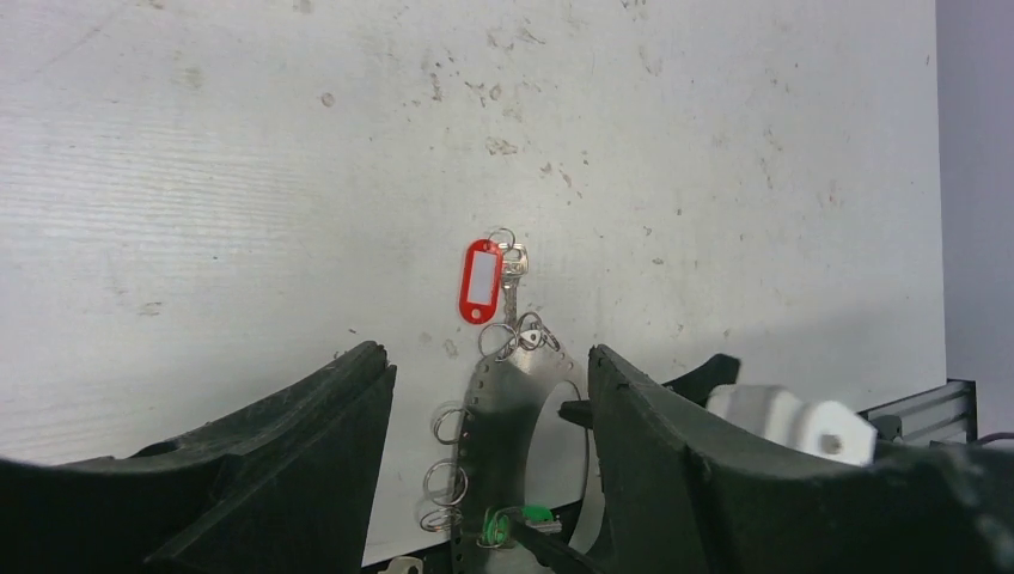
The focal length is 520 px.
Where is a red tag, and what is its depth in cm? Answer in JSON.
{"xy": [483, 256], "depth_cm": 30.0}
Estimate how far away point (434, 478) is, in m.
0.287
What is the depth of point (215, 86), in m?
0.233
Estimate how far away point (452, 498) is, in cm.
29.2
